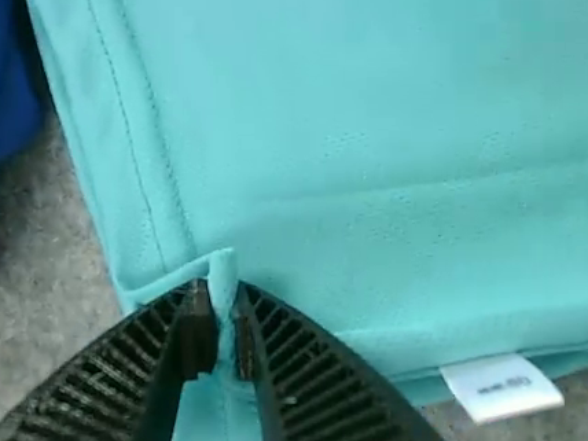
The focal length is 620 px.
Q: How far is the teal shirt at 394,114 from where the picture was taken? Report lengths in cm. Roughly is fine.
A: 13 cm
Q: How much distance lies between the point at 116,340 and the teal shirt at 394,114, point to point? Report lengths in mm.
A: 72 mm
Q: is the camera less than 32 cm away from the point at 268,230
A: Yep
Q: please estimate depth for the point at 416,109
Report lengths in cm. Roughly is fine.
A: 13 cm
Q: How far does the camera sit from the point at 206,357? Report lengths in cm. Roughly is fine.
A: 12 cm
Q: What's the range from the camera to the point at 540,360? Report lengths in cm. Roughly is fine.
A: 13 cm
